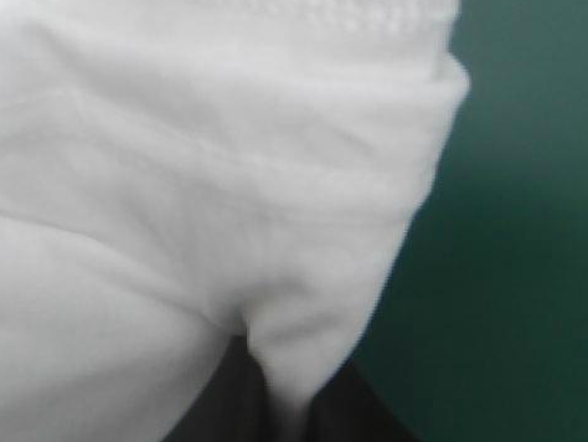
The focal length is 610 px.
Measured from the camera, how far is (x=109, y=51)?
11.3 cm

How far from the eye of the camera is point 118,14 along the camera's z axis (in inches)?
4.42

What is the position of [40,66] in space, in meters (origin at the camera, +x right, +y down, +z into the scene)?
(-0.049, -0.030, 0.117)

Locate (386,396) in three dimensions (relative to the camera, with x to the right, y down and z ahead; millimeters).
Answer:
(20, 39, 138)

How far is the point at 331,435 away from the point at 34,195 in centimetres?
8.0

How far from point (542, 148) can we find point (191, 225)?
67 mm

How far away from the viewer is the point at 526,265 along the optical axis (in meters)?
0.126

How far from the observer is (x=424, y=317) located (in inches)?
5.16

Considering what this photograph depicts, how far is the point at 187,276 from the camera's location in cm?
11.9

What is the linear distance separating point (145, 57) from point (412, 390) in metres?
0.090

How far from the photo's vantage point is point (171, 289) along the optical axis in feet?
0.400

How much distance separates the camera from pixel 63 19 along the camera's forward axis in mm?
114

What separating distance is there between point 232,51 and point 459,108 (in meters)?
0.043

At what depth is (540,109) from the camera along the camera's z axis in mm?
113

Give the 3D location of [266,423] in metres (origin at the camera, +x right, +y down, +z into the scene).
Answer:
(-0.004, 0.031, 0.094)

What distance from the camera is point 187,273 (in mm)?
118

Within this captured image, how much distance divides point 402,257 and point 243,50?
5.3 cm

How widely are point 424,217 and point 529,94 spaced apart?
30 millimetres
